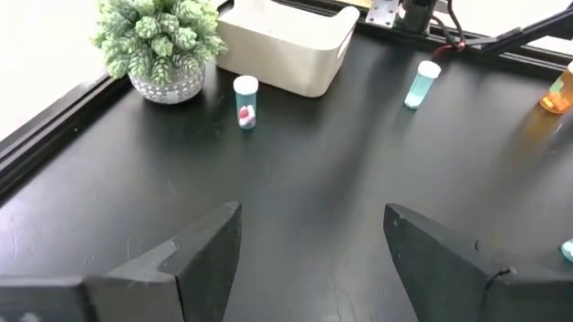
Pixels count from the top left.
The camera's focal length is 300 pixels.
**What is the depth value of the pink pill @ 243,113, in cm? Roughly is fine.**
35 centimeters.

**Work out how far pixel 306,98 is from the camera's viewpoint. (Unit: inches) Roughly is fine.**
16 inches.

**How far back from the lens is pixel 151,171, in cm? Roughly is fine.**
32 centimeters.

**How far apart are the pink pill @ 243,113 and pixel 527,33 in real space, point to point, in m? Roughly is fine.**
0.47 meters.

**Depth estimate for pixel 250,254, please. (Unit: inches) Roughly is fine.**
11 inches.

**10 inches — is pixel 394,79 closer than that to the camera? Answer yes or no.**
No.

